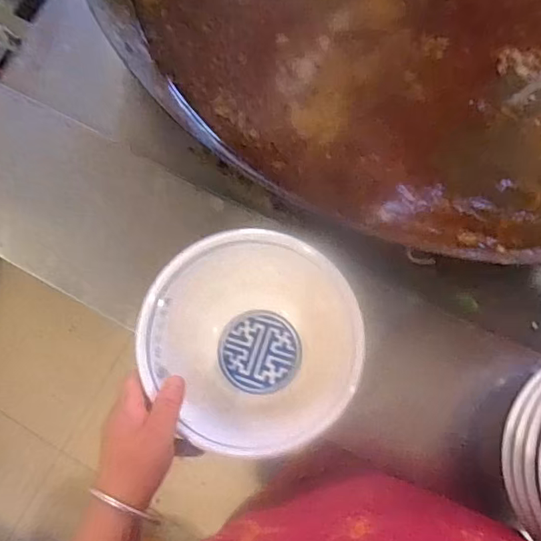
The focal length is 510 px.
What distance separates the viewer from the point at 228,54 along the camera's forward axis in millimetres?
586

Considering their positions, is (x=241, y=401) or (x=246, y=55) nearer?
(x=241, y=401)

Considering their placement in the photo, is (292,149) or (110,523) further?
(292,149)

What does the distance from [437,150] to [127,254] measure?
0.352m

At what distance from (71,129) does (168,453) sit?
397 mm

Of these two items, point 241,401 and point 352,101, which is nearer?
point 241,401

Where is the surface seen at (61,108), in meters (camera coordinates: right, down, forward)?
(-0.246, -0.183, 0.626)

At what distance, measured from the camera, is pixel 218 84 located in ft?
1.897

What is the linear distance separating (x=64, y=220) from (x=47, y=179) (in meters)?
0.050

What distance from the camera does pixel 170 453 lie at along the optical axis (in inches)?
15.69

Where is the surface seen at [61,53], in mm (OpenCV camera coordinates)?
(-268, -269, 691)

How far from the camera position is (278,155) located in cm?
54.3

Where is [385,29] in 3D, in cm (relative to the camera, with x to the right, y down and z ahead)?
(11.9, -24.6, 57.7)

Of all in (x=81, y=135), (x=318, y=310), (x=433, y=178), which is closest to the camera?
(x=318, y=310)

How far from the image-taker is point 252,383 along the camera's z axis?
0.502 meters

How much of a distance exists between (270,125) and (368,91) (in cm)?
10.7

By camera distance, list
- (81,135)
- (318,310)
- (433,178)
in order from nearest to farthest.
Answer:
(318,310), (433,178), (81,135)

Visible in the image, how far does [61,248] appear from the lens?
584 mm

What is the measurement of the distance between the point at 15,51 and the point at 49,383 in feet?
3.404

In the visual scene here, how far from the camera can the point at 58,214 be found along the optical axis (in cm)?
59.0

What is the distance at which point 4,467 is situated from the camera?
1408 mm

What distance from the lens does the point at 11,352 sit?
1485 mm

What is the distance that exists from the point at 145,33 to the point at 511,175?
1.386ft
